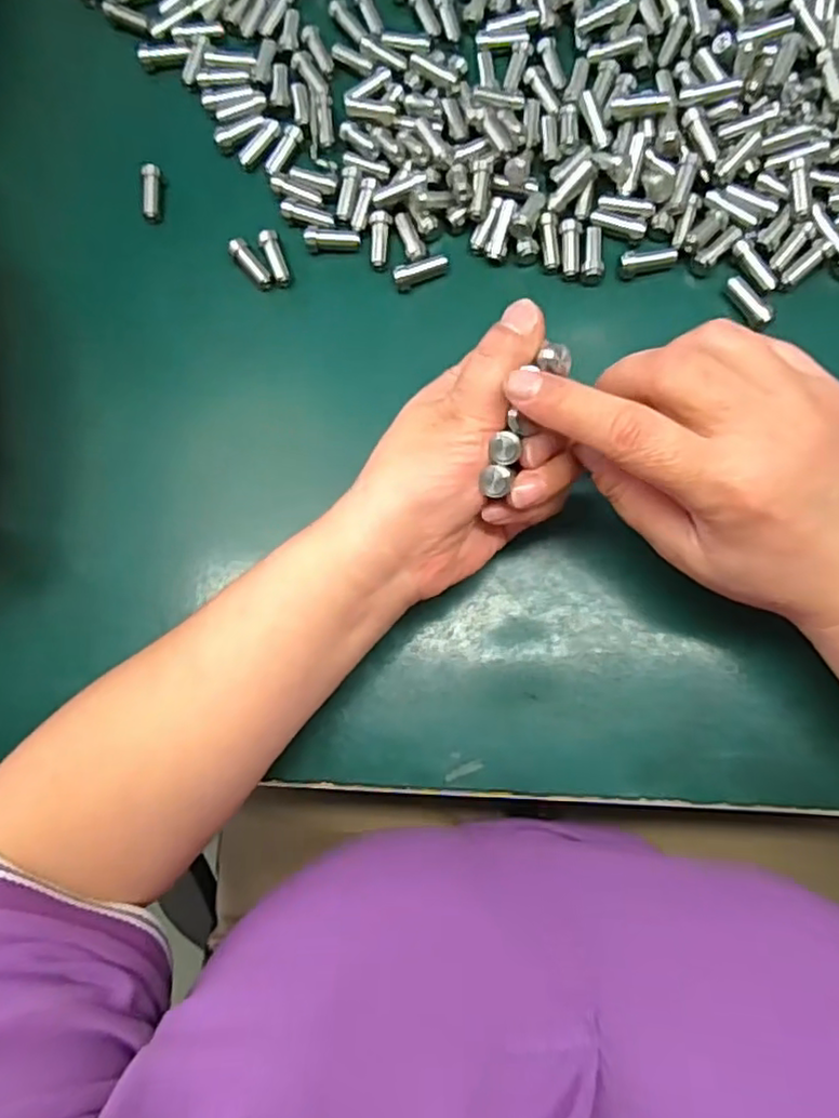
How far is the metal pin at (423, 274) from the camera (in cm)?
34.0
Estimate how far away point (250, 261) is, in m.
0.34
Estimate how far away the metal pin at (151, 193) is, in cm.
35.8
